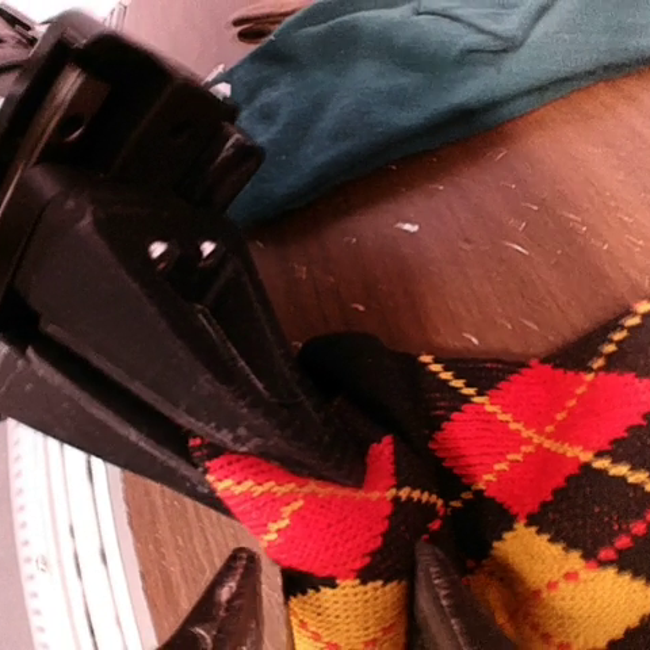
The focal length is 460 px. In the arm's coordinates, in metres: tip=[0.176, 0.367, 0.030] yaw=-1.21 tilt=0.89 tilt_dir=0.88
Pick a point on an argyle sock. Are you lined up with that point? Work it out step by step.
Argyle sock: pixel (581, 477)
Spot straight below the gripper: (334, 569)
Offset right in the picture ≈ 0.053 m
Offset up in the picture ≈ 0.016 m
Picture right, in the arm's axes = (cos(yaw), sin(yaw)) = (cos(-1.21), sin(-1.21)) = (0.353, -0.936)
Picture up, in the arm's axes = (-sin(yaw), cos(yaw)) = (0.936, 0.353)
Move = offset right × picture right + offset up × picture up = 0.053 × (0.353, -0.936) + 0.016 × (0.936, 0.353) = (0.034, -0.044) m
New position = tip + move = (0.176, 0.367) + (0.034, -0.044) = (0.210, 0.323) m
Distance to move = √(0.034² + (-0.044)²) = 0.056 m
Lined up (within 0.02 m)? 0.056 ≥ 0.02, so no
